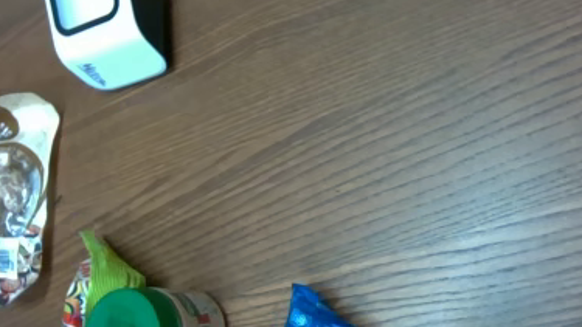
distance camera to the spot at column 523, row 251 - 31.8 centimetres
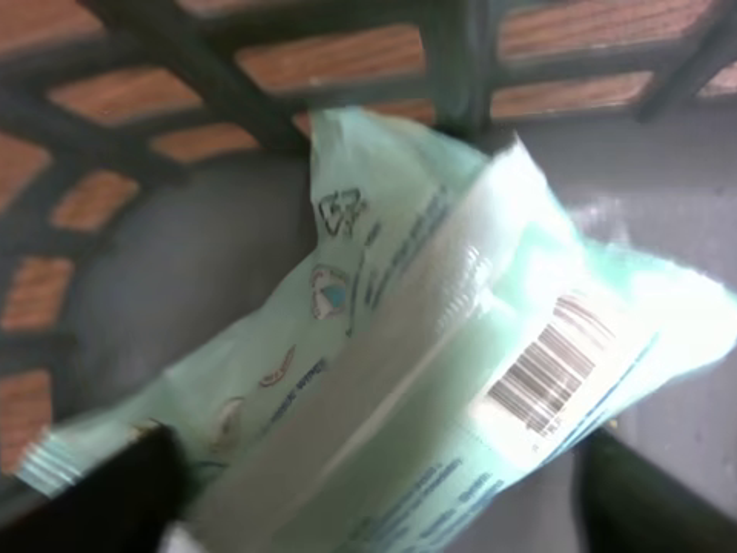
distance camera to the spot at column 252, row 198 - 11.6 centimetres
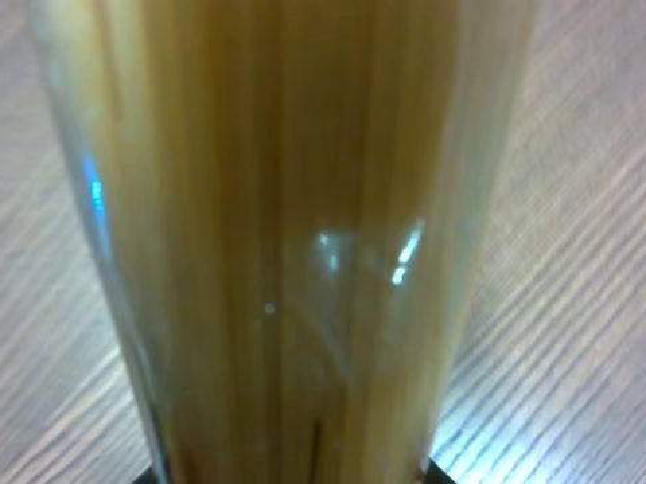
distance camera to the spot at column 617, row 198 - 28.9 centimetres
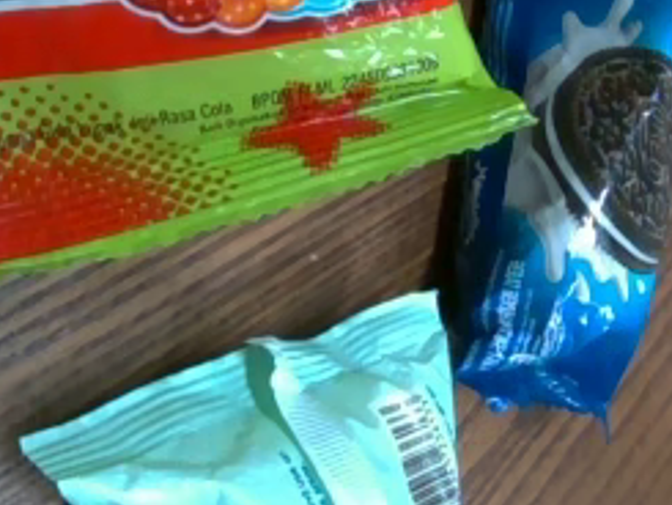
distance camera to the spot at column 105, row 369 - 15.8 centimetres
